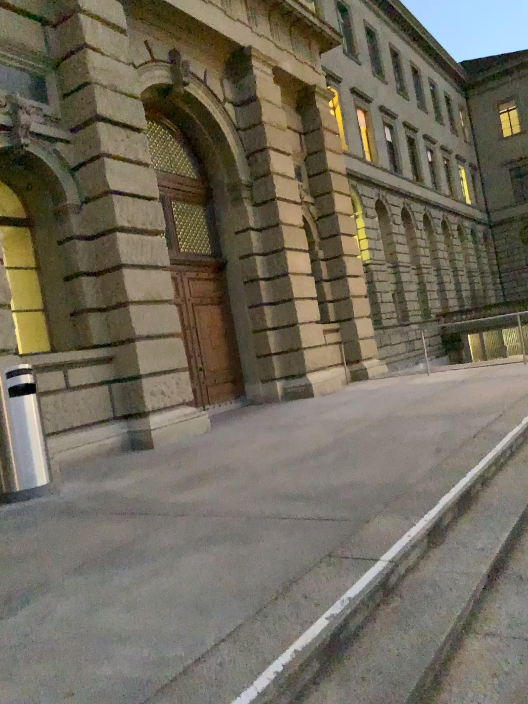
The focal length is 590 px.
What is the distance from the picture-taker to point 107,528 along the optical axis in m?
3.94

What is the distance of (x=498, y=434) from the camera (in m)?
4.75

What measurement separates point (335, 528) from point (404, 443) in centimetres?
189

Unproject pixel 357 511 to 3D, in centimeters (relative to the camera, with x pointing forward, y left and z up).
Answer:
(341, -55, -97)

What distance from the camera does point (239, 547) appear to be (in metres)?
3.13

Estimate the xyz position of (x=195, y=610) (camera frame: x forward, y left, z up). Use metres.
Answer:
(2.41, 0.28, -1.10)

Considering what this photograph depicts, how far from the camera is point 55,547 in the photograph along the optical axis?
12.0 feet

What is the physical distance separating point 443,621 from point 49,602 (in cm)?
177

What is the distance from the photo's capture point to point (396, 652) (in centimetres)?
213

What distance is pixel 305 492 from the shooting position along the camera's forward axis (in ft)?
13.3

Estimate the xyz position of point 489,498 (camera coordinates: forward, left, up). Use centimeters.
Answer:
(370, -143, -97)

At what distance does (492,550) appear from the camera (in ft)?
9.65

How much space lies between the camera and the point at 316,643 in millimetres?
2051

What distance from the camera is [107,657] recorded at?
7.02 feet
